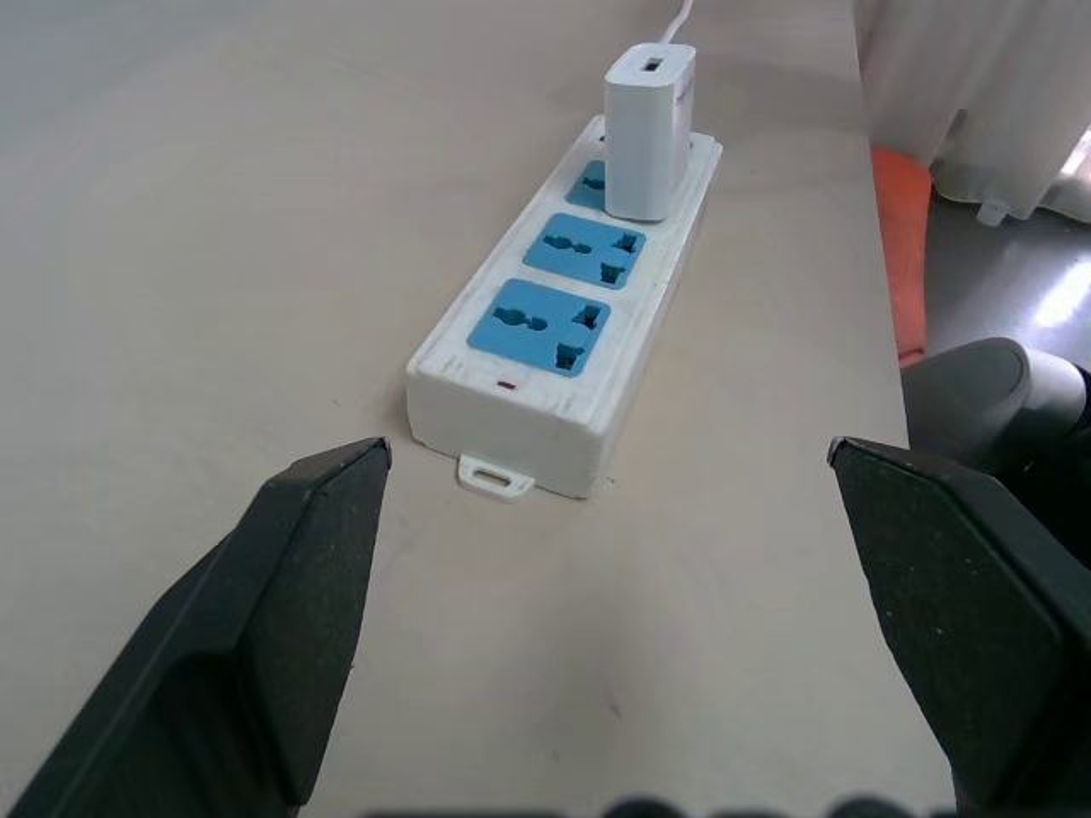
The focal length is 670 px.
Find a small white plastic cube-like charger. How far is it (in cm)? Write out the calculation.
Location: (650, 84)
Edges: (643, 218), (651, 43)
Span in the image = sqrt((651 - 643)^2 + (218 - 43)^2) = 175 px
True span: about 5.4 cm
Depth = focal length * true span / span in the image = 670 * 5.4 / 175 = 20.7 cm
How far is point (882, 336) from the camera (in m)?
0.238
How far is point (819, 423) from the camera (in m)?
0.209
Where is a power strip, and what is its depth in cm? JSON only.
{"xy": [524, 379], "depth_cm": 17.5}
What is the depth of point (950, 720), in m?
0.073
